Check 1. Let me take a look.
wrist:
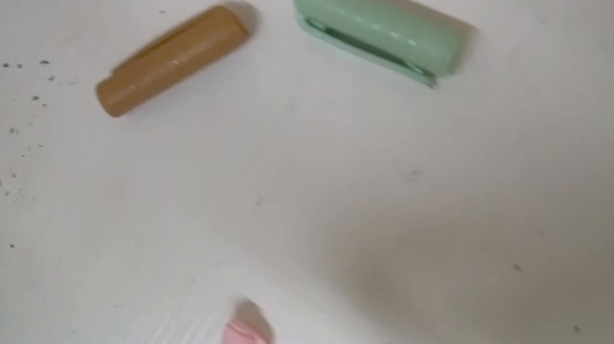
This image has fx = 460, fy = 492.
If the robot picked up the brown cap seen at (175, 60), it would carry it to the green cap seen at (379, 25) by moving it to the right in the frame.
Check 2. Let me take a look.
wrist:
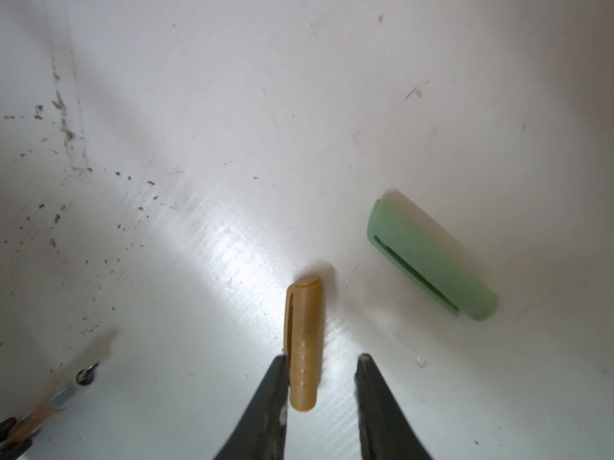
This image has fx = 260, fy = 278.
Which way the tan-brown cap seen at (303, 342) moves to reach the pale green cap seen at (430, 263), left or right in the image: right.
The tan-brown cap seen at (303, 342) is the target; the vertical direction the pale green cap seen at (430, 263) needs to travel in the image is down.
